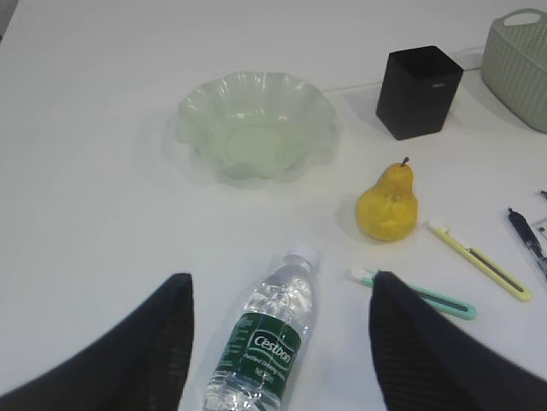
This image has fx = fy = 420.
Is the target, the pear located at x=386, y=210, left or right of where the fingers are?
Right for the pear located at x=386, y=210.
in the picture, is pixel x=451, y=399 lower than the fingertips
Yes.
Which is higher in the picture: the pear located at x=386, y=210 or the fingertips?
The pear located at x=386, y=210 is higher in the picture.
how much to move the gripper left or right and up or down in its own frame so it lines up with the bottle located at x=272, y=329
Go 0.6 centimeters left and 16.6 centimeters down.
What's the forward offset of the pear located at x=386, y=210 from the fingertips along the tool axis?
It's 31.5 centimeters.
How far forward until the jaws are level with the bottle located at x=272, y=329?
Looks like 19.3 centimeters.
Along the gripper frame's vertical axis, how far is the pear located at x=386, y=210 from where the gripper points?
Move the gripper 10.9 centimeters down.
